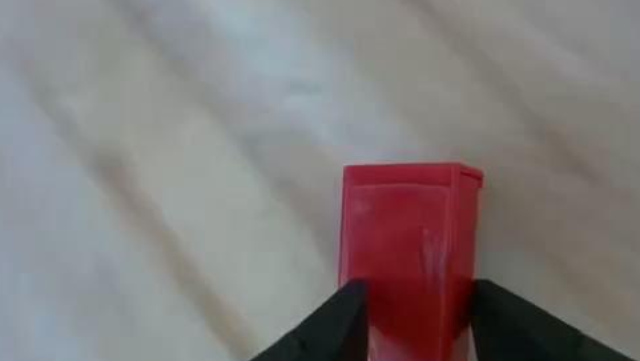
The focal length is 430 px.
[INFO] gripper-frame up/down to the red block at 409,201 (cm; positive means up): 2.4
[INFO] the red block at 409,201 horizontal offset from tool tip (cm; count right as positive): -0.3
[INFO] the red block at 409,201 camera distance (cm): 10.2
